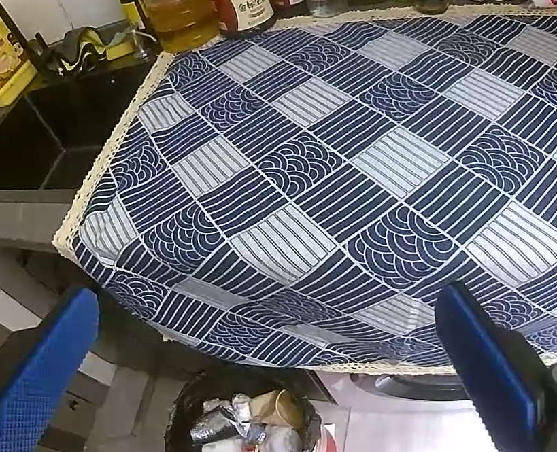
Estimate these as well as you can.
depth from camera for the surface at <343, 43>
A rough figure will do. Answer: Around 22 in.
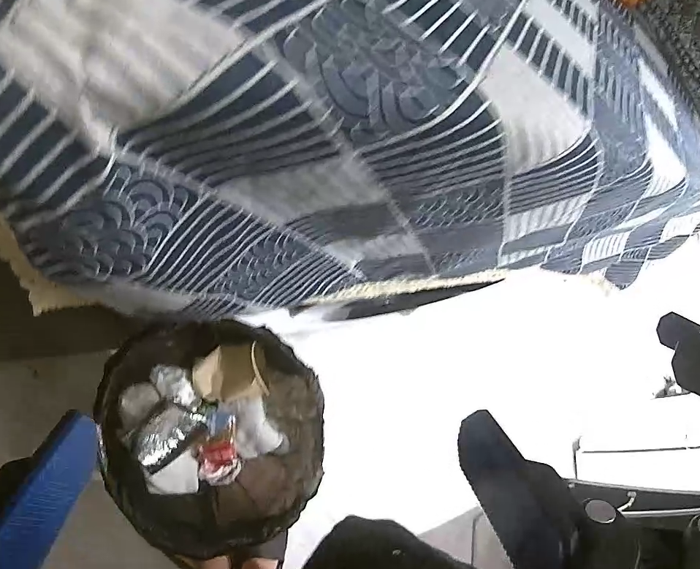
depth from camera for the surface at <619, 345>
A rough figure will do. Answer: Around 64 in.
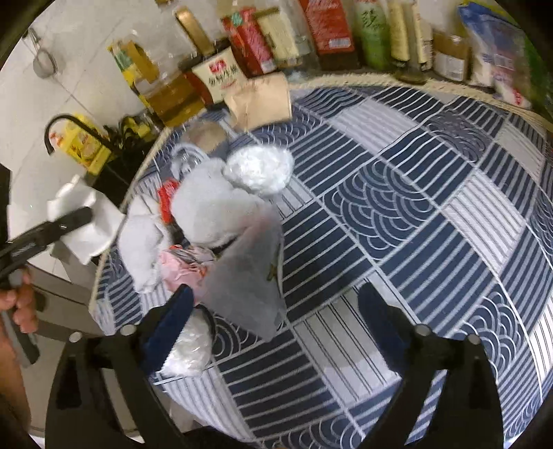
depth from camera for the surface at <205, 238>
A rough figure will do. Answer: Around 6 in.
